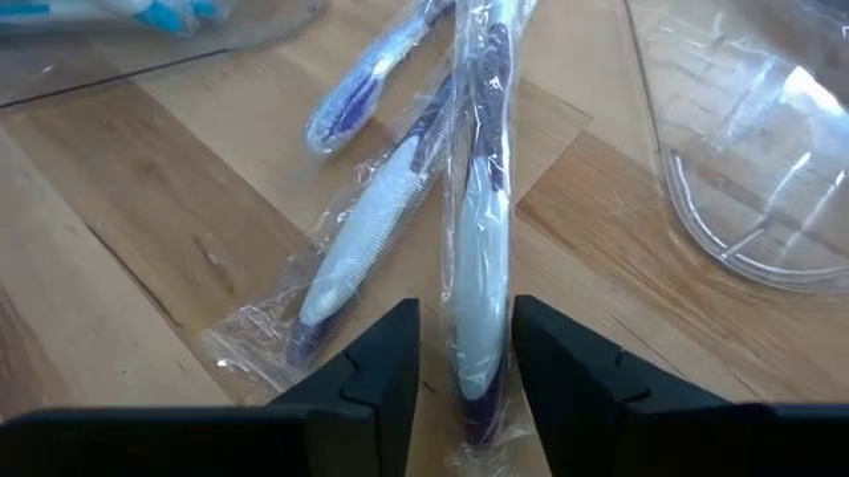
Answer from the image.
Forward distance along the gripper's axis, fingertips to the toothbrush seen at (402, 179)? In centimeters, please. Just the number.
1.6
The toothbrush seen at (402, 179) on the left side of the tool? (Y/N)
Y
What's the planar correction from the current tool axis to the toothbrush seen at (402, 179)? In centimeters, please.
left by 1.9; up by 3.0
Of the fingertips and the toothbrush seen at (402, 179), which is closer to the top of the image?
the toothbrush seen at (402, 179)
